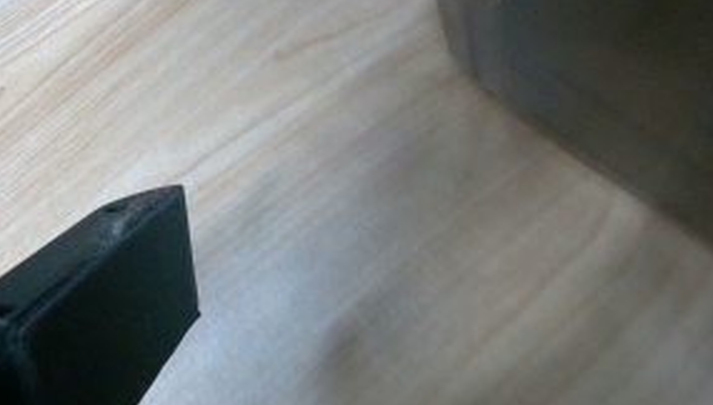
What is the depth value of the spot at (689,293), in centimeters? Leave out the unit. 11.7
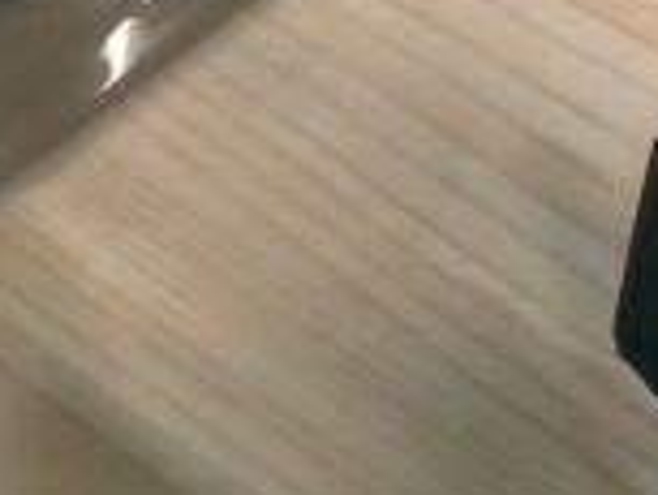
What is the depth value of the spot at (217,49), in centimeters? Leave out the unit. 14.0
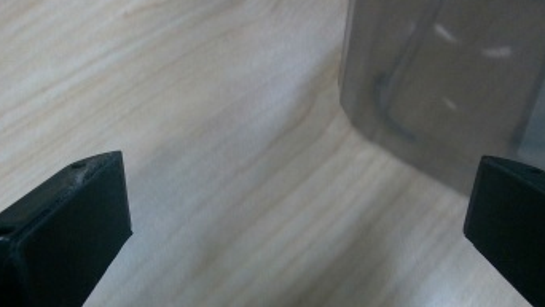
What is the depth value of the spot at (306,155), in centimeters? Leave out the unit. 13.9
